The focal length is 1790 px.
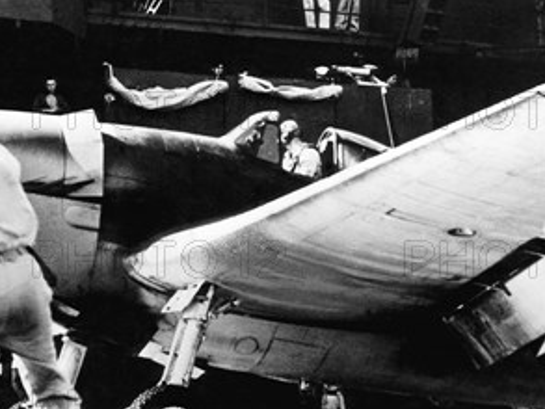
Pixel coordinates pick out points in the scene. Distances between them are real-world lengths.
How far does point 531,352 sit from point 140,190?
439 centimetres

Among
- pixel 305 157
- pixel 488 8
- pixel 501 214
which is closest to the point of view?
pixel 501 214

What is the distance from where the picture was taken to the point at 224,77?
25899mm

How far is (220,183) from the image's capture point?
52.8 feet

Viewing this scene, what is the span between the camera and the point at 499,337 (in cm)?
1695

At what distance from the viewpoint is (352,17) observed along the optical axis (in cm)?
2753

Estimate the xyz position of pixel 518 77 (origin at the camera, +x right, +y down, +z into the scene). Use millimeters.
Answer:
(3929, -2041, 28801)

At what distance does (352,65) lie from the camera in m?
27.3

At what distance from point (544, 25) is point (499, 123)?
48.9 ft

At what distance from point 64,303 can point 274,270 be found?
1889mm

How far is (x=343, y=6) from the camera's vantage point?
90.1ft

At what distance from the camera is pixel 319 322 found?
54.9ft

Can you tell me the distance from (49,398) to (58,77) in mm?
17419

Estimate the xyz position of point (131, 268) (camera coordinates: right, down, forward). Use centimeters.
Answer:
(-124, 56, 1570)

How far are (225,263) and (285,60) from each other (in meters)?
11.6

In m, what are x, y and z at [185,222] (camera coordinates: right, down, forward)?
(-0.77, 0.16, 15.84)

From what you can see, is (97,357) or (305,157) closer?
(305,157)

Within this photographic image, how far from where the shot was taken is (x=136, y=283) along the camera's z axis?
1581 centimetres

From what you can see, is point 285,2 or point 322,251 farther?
point 285,2

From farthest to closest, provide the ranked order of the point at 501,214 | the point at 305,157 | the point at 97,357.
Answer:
the point at 97,357, the point at 305,157, the point at 501,214

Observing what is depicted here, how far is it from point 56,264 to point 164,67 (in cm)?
1130

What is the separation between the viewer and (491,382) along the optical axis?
57.4 ft

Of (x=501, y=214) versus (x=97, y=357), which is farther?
(x=97, y=357)
